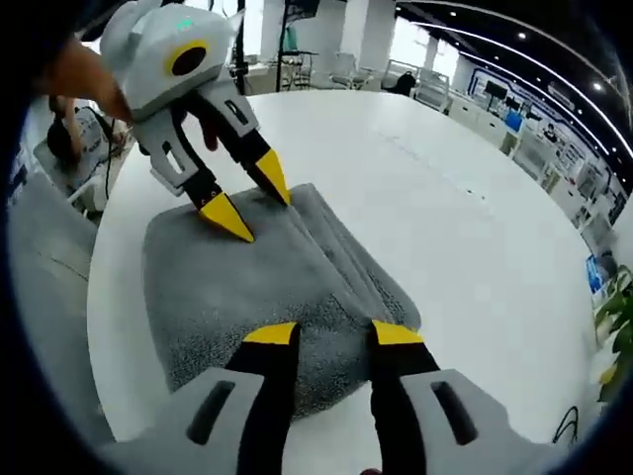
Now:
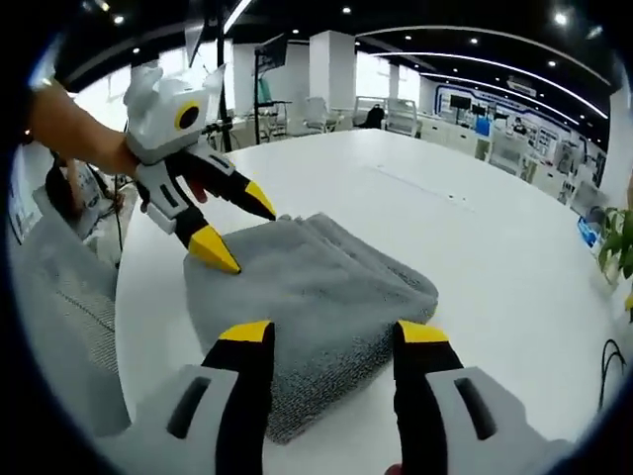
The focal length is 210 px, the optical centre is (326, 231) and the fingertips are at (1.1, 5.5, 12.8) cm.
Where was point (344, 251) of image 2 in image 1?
[321, 247]
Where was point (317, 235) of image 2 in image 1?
[297, 220]
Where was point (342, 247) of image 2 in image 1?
[320, 241]
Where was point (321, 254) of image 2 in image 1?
[297, 247]
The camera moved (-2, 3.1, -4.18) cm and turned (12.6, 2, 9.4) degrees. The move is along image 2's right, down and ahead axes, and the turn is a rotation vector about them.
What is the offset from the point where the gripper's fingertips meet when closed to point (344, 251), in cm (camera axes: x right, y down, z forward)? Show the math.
Match in image 1: (321, 247)
Lens distortion: small
Without the rotation = (321, 247) rotated by (-12.6, -2, -9.4) degrees = (320, 296)
Disparity in y = 296 - 251 = 45 px
Pixels from centre = 296 - 231 = 65 px
Depth = (focal length * move down - pixels from centre * move ahead) / disparity = (210 * 3.1 - 65 * (-4.18)) / 45 = (651 - (-271.7)) / 45 = 922.7 / 45 = 20.5 cm
Right of the camera = (x - centre x) * depth / focal length = (344 - 326) * 20.5 / 210 = 1.8 cm
Down from the camera = (y - centre y) * depth / focal length = (251 - 231) * 20.5 / 210 = 2.0 cm
Offset = (right, down, depth) - fingertips = (1.8, 2.0, 20.5) - (1.1, 5.5, 12.8) = (0.7, -3.5, 7.7) cm
Between the fingers? no
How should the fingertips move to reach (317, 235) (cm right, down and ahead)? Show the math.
Match in image 1: (297, 220)
Lens distortion: small
Without the rotation = (297, 220) rotated by (-12.6, -2, -9.4) degrees = (291, 272)
Disparity in y = 272 - 235 = 37 px
Pixels from centre = 272 - 231 = 41 px
Depth = (focal length * move down - pixels from centre * move ahead) / disparity = (210 * 3.1 - 41 * (-4.18)) / 37 = (651 - (-171.38)) / 37 = 822.38 / 37 = 22.2 cm
Right of the camera = (x - centre x) * depth / focal length = (317 - 326) * 22.2 / 210 = -1.0 cm
Down from the camera = (y - centre y) * depth / focal length = (235 - 231) * 22.2 / 210 = 0.4 cm
Offset = (right, down, depth) - fingertips = (-1.0, 0.4, 22.2) - (1.1, 5.5, 12.8) = (-2.1, -5.1, 9.4) cm
Between the fingers? no
